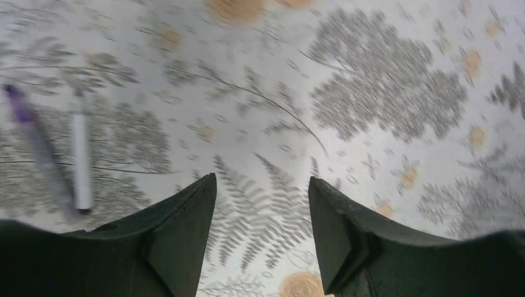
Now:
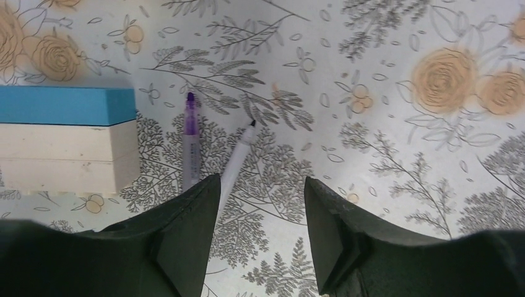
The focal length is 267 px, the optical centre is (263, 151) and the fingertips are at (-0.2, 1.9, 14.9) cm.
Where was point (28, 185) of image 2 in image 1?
out of view
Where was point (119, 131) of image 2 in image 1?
out of view
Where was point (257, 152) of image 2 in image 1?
[97, 119]
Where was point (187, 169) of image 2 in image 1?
[37, 157]
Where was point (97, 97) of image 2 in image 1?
out of view
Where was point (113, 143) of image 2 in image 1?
out of view
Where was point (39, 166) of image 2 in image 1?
out of view
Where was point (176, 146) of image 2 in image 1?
[23, 141]
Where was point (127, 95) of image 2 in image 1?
out of view
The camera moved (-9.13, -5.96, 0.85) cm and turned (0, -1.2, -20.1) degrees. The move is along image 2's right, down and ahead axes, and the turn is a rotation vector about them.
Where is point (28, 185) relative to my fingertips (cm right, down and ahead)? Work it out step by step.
Match in image 1: out of view, so can't triangulate
Estimated depth ≈ 14.9 cm
Right of the camera ≈ -13.3 cm
Down from the camera ≈ 2.0 cm
Offset = (right, down, depth) - fingertips = (-13.3, 2.0, 14.9) - (-0.2, 1.9, 14.9) = (-13.1, 0.1, 0.0) cm
Is that point where the fingertips would close? no
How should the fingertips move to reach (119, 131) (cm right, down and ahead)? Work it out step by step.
Match in image 1: out of view, so can't triangulate
Estimated depth ≈ 15.1 cm
Right of the camera ≈ -8.3 cm
Down from the camera ≈ -1.1 cm
Offset = (right, down, depth) - fingertips = (-8.3, -1.1, 15.1) - (-0.2, 1.9, 14.9) = (-8.1, -3.0, 0.2) cm
Is that point where the fingertips would close? no
